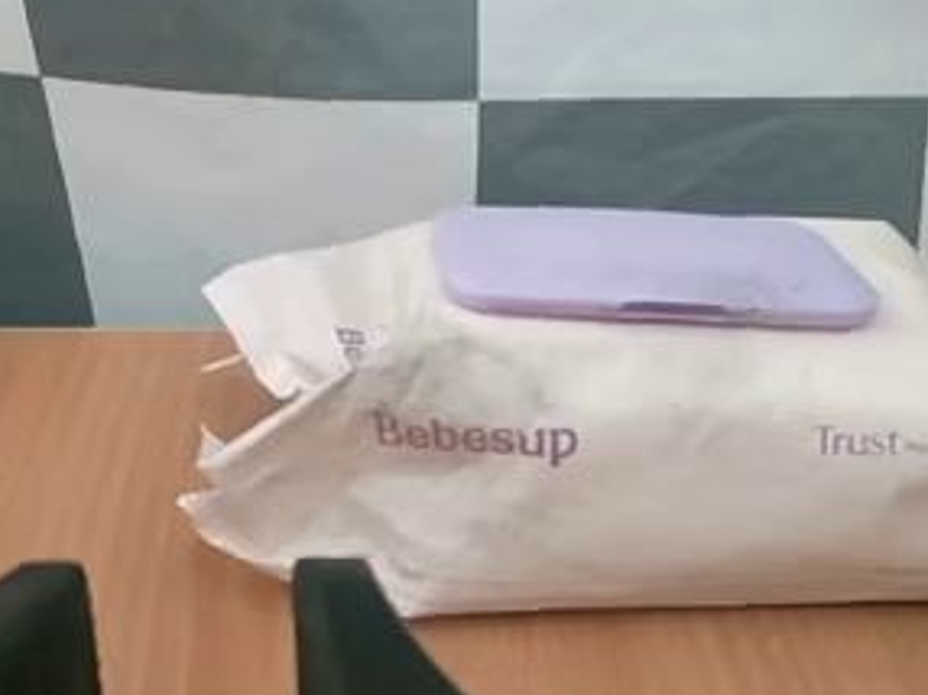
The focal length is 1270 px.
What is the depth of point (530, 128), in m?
0.429
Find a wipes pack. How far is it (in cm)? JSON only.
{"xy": [657, 482], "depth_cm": 29.7}
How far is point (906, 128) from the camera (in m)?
0.429
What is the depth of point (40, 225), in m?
0.466
